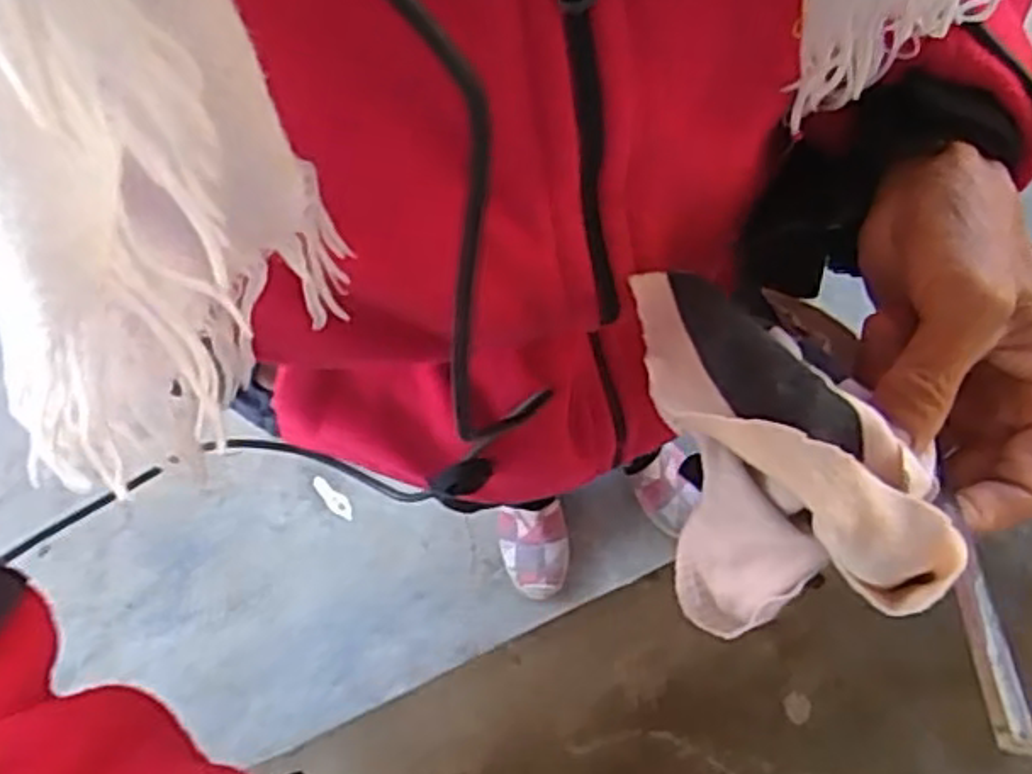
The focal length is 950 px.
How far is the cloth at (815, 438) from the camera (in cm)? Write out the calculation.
Endpoints: (679, 273), (732, 640)
True size ≈ 10.2 cm
Apparent size = √((732 - 679)² + (640 - 273)²) = 371 px
Distance from the camera = focal length × true size / apparent size = 950 × 10.2 / 371 = 26.1 cm
